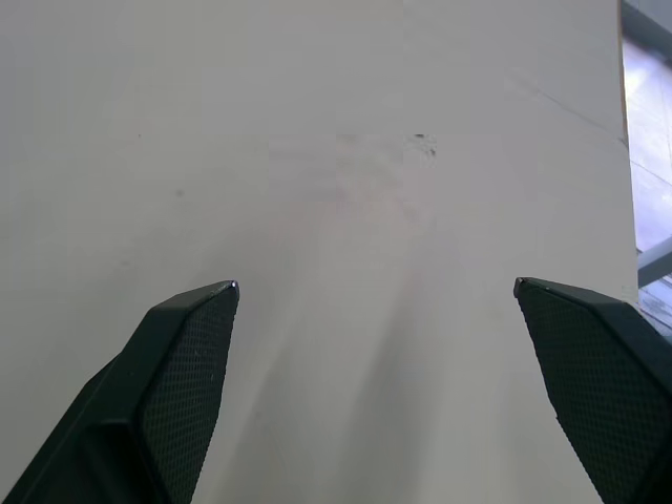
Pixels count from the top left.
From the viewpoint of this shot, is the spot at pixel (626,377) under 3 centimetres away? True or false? False
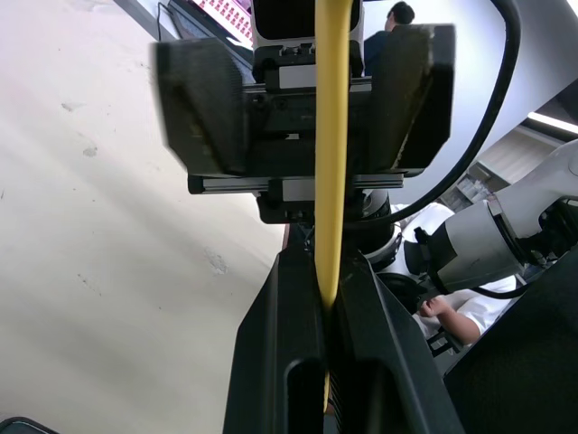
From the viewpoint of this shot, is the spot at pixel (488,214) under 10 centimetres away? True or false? False
